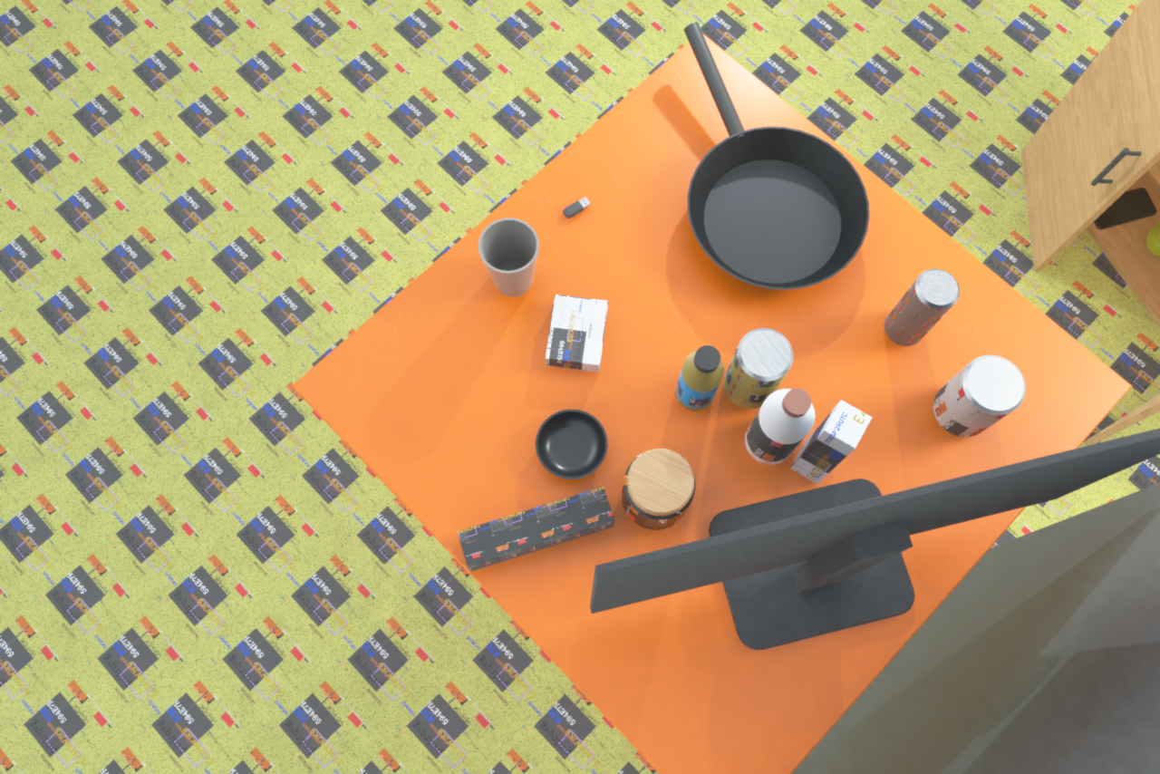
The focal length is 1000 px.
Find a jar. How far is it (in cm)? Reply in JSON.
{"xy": [658, 488], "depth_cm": 114.6}
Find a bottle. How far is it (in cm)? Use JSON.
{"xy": [779, 425], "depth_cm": 112.8}
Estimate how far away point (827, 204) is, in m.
1.36
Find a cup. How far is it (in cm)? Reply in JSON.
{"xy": [509, 254], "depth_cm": 131.5}
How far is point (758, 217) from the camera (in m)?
1.35
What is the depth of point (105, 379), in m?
2.15
